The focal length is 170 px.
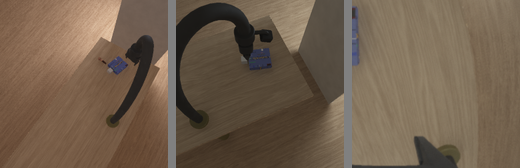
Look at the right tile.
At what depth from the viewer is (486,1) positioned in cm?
108.4

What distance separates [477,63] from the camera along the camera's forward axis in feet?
3.911

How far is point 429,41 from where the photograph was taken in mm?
370

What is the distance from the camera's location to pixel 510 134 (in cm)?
153.9

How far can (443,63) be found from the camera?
1.292 ft

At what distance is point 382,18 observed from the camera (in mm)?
325

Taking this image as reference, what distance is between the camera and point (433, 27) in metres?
0.363

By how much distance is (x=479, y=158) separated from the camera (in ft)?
4.977
